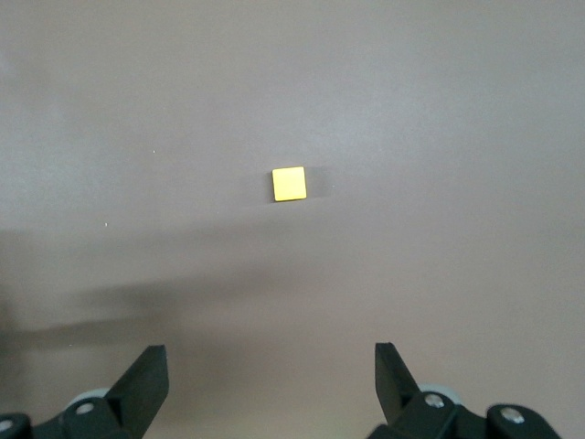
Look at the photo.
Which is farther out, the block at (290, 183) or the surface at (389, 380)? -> That's the block at (290, 183).
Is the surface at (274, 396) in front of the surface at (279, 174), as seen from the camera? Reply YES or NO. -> NO
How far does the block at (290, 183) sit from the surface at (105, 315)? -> It's about 41.9 centimetres.
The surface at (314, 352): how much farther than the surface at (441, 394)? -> It's 54.6 centimetres deeper.
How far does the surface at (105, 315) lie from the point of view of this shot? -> I'd estimate 64.6 centimetres.
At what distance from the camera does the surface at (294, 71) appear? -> 58.6 centimetres, roughly.
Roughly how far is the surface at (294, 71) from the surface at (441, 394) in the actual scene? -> Around 56.6 centimetres, point to point.
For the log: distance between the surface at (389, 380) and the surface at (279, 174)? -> I get 47.2 centimetres.
